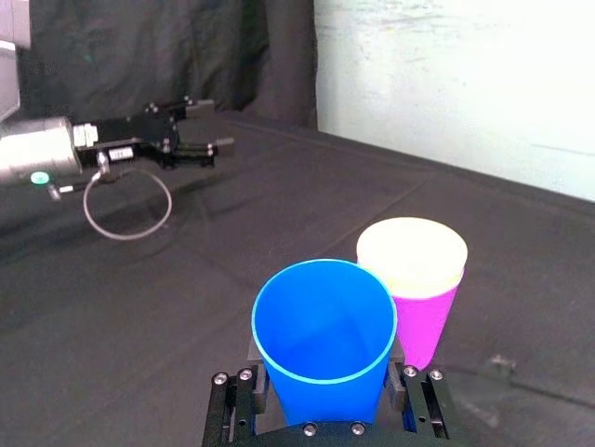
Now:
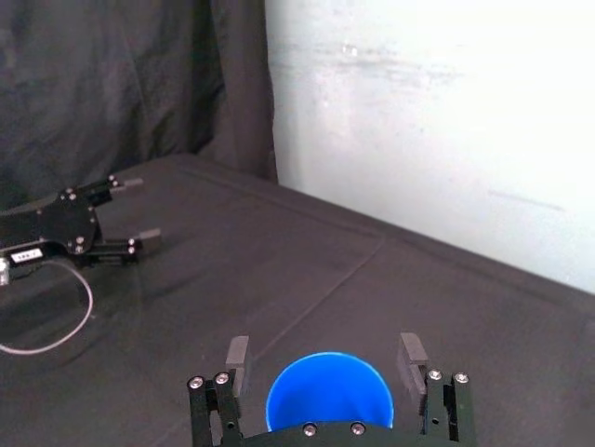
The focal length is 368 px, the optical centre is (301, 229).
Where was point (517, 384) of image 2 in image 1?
[565, 275]
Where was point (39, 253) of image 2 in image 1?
[130, 153]
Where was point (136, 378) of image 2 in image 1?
[210, 268]
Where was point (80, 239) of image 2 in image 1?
[166, 140]
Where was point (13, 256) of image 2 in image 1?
[110, 153]
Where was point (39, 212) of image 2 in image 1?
[128, 119]
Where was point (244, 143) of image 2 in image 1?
[287, 101]
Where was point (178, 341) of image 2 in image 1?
[245, 243]
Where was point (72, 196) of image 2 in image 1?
[155, 109]
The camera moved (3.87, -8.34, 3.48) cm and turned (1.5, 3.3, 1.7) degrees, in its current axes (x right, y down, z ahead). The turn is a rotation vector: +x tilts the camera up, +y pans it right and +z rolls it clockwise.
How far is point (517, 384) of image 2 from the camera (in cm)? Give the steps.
In image 1: (565, 275)
Lens distortion: small
Without the rotation = (565, 275) rotated by (-1.5, -3.3, -1.7) degrees = (536, 276)
Parallax in y = 276 - 384 = -108 px
Pixels from centre = 276 - 229 = 47 px
Depth = (focal length * move down - pixels from centre * move ahead) / parallax = (368 * (-8.34) - 47 * 3.48) / (-108) = (-3069.12 - 163.56) / (-108) = -3232.68 / (-108) = 29.9 cm
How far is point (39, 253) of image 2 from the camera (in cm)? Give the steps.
In image 1: (130, 153)
Lens distortion: small
Without the rotation = (130, 153) rotated by (-1.5, -3.3, -1.7) degrees = (102, 166)
Parallax in y = 166 - 253 = -87 px
Pixels from centre = 166 - 229 = -63 px
Depth = (focal length * move down - pixels from centre * move ahead) / parallax = (368 * (-8.34) - (-63) * 3.48) / (-87) = (-3069.12 - (-219.24)) / (-87) = -2849.88 / (-87) = 32.8 cm
